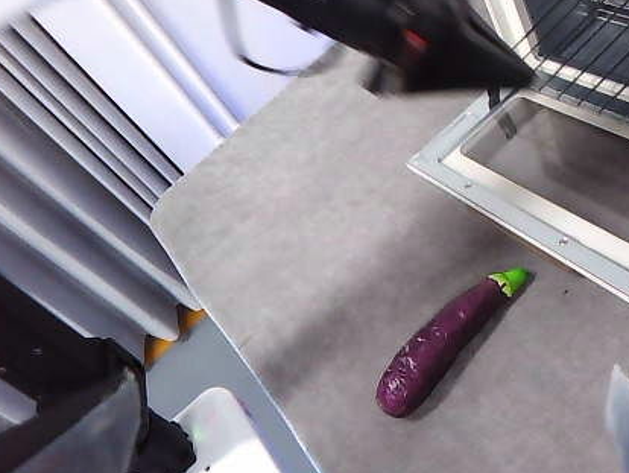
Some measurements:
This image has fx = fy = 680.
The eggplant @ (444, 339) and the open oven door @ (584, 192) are 19.8 cm apart.
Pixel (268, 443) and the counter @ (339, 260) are 19.8 cm apart.
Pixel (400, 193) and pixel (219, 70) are 96.7 cm apart.
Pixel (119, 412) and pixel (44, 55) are 144.5 cm apart.
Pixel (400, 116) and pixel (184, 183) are 31.7 cm apart.
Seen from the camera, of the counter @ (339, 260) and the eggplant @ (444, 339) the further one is the counter.
